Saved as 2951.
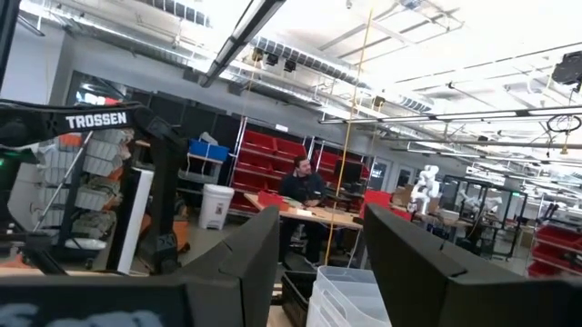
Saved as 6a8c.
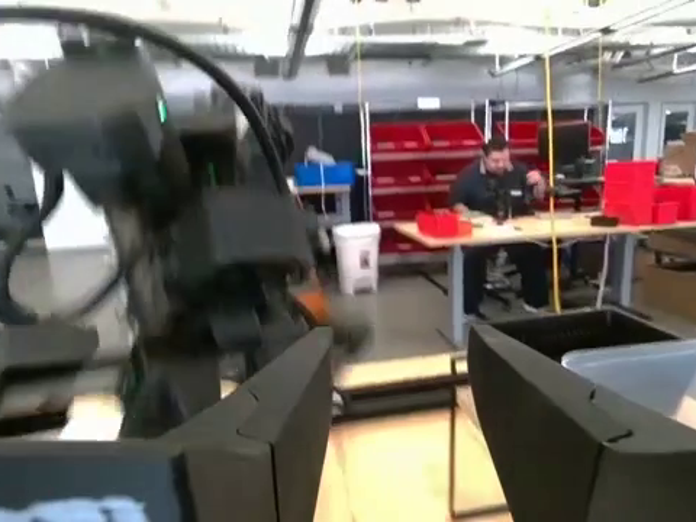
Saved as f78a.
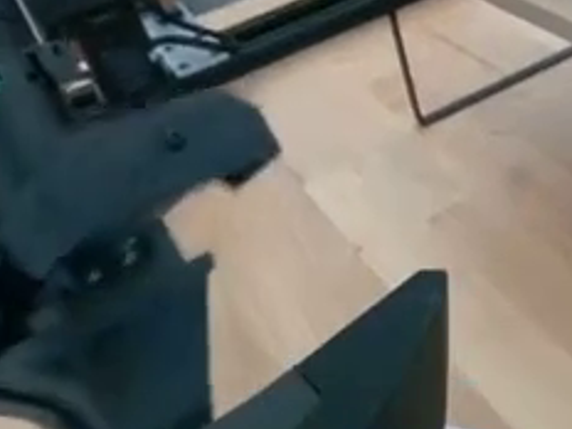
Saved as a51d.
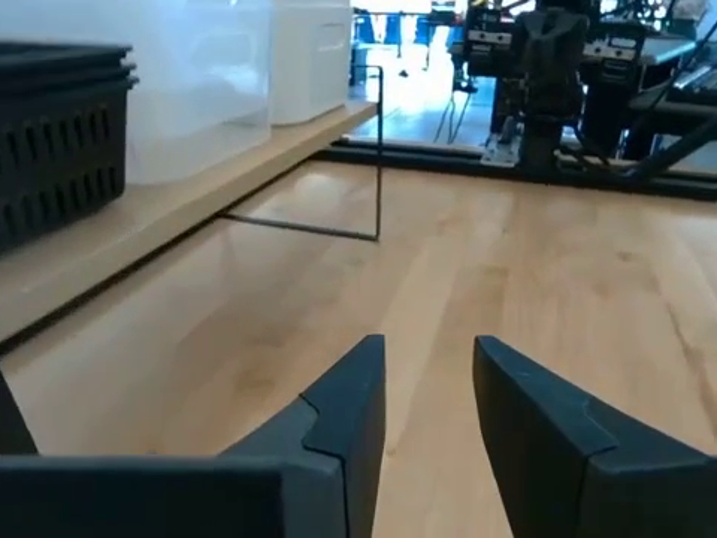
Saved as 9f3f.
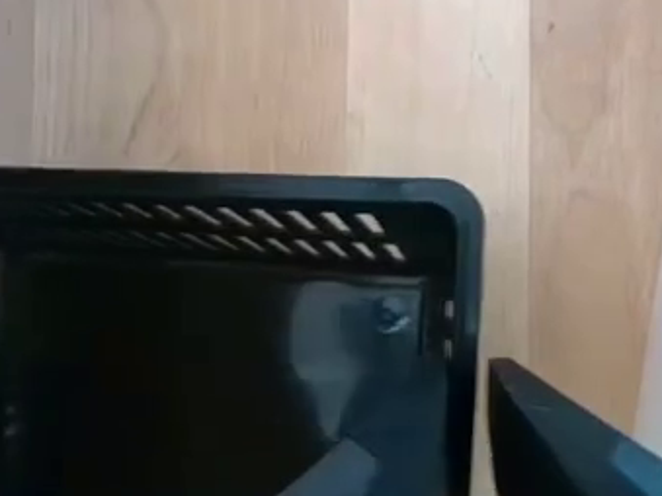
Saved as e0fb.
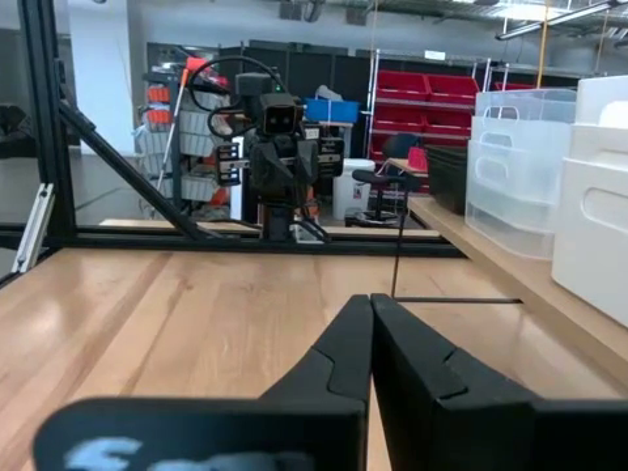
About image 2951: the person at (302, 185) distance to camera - 332cm.
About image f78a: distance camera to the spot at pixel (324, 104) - 65cm.
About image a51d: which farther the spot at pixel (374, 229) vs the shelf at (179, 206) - The spot at pixel (374, 229).
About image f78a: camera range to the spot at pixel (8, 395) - 24cm.
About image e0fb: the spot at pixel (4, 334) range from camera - 45cm.
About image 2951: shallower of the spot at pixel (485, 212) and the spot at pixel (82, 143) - The spot at pixel (82, 143).
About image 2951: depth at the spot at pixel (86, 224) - 247cm.
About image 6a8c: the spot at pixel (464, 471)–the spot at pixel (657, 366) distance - 28cm.
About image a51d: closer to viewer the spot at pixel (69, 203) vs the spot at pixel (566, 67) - The spot at pixel (69, 203).
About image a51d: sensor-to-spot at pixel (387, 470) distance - 28cm.
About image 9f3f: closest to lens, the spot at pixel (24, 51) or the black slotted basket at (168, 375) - The black slotted basket at (168, 375).
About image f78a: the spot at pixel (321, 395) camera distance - 7cm.
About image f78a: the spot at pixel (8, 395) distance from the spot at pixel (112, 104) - 51cm.
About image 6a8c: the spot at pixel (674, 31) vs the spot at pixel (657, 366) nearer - The spot at pixel (657, 366).
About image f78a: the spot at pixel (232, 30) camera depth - 78cm.
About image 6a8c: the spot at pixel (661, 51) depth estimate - 453cm.
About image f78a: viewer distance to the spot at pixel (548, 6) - 35cm.
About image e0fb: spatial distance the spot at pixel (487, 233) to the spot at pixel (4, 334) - 50cm.
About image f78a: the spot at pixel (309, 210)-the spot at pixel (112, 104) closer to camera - The spot at pixel (309, 210).
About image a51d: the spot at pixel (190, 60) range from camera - 25cm.
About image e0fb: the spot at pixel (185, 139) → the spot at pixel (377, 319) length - 275cm.
